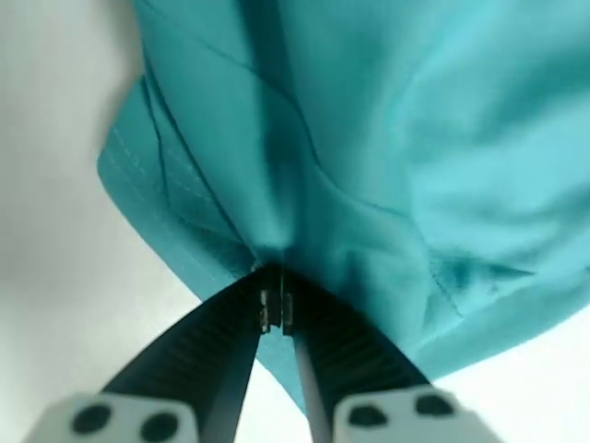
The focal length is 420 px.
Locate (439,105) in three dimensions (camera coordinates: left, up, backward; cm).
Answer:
(-3.6, 2.7, -10.2)

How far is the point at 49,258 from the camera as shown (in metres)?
0.131

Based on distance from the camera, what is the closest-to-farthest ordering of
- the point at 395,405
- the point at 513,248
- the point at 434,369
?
the point at 395,405, the point at 513,248, the point at 434,369

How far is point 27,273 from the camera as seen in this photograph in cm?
13.3

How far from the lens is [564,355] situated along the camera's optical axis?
0.466 ft

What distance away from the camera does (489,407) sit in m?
0.153

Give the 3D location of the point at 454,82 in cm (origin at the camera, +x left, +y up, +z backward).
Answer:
(-3.9, 3.1, -9.9)

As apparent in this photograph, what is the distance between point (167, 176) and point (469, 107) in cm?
7.9

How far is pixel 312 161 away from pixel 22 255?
0.312ft

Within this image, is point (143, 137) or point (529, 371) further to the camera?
point (529, 371)

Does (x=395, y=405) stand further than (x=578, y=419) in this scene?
No

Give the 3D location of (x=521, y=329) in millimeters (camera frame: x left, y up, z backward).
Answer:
(-71, -35, -130)

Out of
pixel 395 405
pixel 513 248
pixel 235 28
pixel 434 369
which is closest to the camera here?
pixel 395 405

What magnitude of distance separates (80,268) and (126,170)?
40 mm

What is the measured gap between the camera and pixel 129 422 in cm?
7.0

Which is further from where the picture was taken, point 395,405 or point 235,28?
point 235,28

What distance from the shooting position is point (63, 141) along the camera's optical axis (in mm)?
115

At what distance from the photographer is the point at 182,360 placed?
9.0 centimetres

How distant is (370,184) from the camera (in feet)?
0.350

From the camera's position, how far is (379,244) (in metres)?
0.114

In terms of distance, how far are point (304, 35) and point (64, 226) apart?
0.292ft

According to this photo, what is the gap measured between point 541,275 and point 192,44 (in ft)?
0.369

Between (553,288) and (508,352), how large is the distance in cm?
3.1
